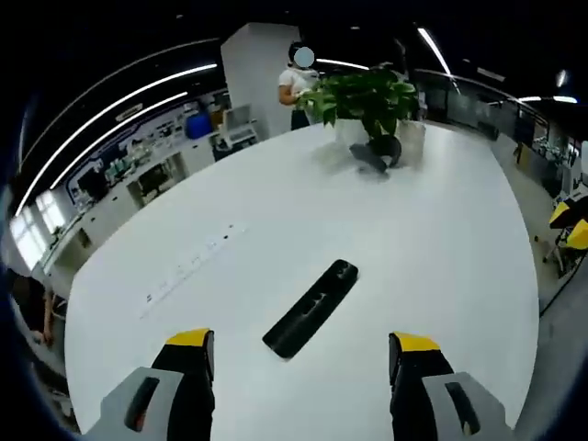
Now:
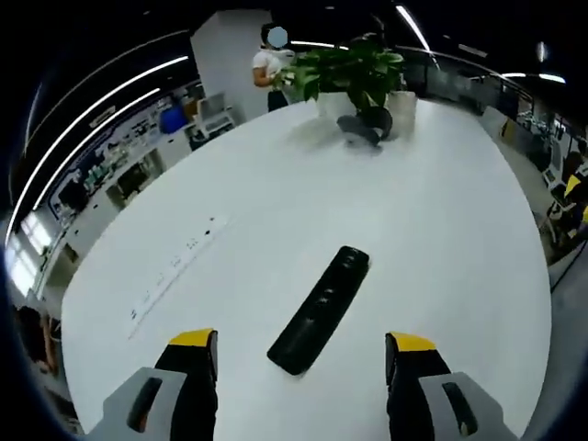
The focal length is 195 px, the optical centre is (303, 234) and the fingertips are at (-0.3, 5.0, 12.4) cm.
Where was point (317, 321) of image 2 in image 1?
[309, 316]
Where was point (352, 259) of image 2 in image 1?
[344, 271]
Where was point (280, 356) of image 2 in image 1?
[274, 341]
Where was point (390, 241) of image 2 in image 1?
[380, 258]
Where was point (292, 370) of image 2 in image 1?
[282, 353]
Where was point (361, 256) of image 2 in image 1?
[352, 269]
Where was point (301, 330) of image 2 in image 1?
[295, 321]
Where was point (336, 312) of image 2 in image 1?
[325, 312]
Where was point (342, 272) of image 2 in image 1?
[333, 280]
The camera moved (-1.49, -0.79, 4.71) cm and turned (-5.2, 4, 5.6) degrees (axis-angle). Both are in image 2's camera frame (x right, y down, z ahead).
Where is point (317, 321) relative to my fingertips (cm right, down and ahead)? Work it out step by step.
Match in image 1: (309, 316)
Lens distortion: small
Without the rotation = (309, 316) rotated by (5.2, -4, -5.6) degrees = (302, 296)
Shift in y = 296 - 321 = -25 px
Pixels from centre = 296 - 234 = 62 px
Depth = (focal length * move down - pixels from centre * move ahead) / shift = (195 * (-0.79) - 62 * 4.71) / (-25) = (-154.05 - 292.02) / (-25) = -446.07 / (-25) = 17.8 cm
Right of the camera: about 1.4 cm
Down from the camera: about 8.5 cm
Offset = (right, down, depth) - fingertips = (1.4, 8.5, 17.8) - (-0.3, 5.0, 12.4) = (1.7, 3.5, 5.4) cm
If I closed now, would that point be between the fingertips? no
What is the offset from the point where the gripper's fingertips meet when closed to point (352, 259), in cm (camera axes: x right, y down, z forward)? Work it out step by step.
Match in image 1: (344, 271)
Lens distortion: small
Without the rotation = (344, 271) rotated by (5.2, -4, -5.6) degrees = (332, 249)
Shift in x = 332 - 352 = -20 px
Pixels from centre = 332 - 303 = 29 px
Depth = (focal length * move right - pixels from centre * move ahead) / shift = (195 * (-1.49) - 29 * 4.71) / (-20) = (-290.55 - 136.59) / (-20) = -427.14 / (-20) = 21.4 cm
Right of the camera = (x - centre x) * depth / focal length = (352 - 303) * 21.4 / 195 = 5.4 cm
Down from the camera = (y - centre y) * depth / focal length = (259 - 234) * 21.4 / 195 = 2.7 cm
Offset = (right, down, depth) - fingertips = (5.4, 2.7, 21.4) - (-0.3, 5.0, 12.4) = (5.7, -2.3, 9.0) cm
If I closed now, would that point be between the fingertips? no
